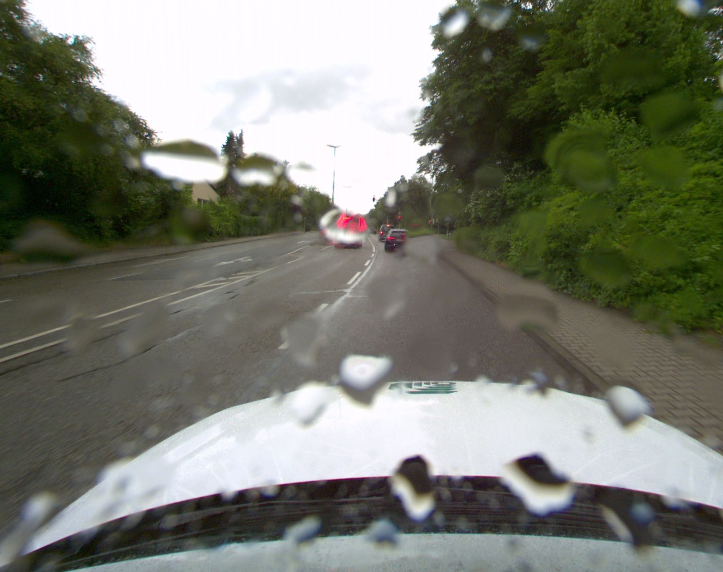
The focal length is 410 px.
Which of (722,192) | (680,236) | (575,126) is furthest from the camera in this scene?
(575,126)

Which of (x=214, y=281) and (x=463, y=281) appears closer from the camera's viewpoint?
(x=463, y=281)

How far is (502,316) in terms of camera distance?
22.6ft

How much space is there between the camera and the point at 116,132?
18278 millimetres

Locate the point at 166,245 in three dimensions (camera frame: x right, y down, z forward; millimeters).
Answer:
(-12115, -2723, 27921)

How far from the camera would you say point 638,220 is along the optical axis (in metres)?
6.62

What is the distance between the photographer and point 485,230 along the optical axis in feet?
65.2

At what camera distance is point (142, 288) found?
38.2 feet

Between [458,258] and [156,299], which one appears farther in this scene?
[458,258]

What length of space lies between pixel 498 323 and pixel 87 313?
743 centimetres

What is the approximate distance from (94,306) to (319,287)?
4697 mm

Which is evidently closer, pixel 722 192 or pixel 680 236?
pixel 680 236

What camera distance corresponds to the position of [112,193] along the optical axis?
21.1 metres

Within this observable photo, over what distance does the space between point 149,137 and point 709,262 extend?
26.3 metres

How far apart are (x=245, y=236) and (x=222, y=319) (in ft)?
131

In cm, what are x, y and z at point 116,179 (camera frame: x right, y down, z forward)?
(-1173, -525, 2122)

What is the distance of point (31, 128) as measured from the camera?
16.8 metres

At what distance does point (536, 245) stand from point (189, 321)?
842cm

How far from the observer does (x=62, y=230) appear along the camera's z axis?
64.3 feet

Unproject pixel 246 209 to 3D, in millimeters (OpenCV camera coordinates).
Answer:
(-16316, -11255, 61391)

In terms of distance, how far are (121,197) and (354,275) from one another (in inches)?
576

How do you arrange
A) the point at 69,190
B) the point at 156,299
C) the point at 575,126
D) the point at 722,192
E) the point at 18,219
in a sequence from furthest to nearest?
the point at 69,190 → the point at 18,219 → the point at 575,126 → the point at 156,299 → the point at 722,192

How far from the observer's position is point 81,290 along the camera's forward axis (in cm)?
1157
